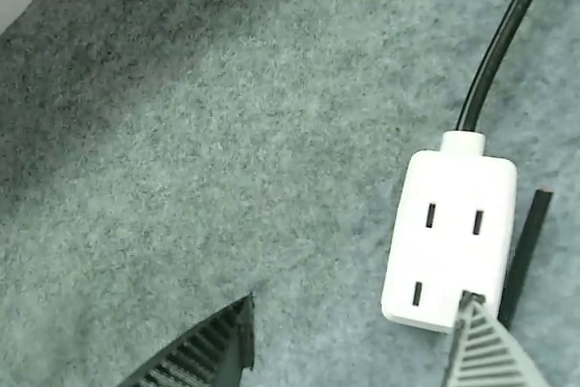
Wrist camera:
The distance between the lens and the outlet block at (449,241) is 0.123 meters.
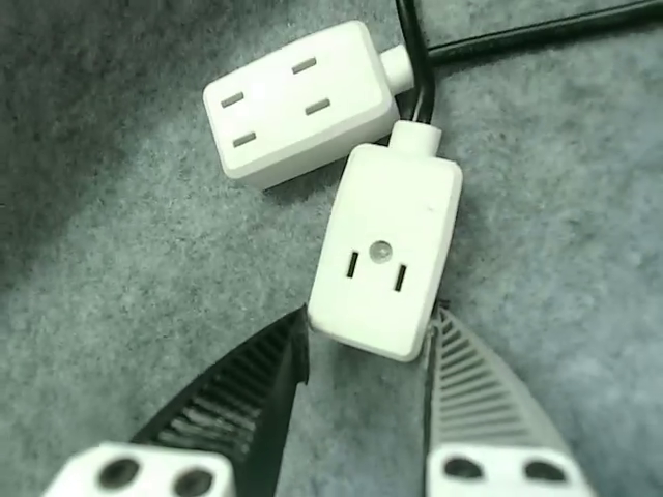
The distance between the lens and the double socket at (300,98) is 0.116 meters.
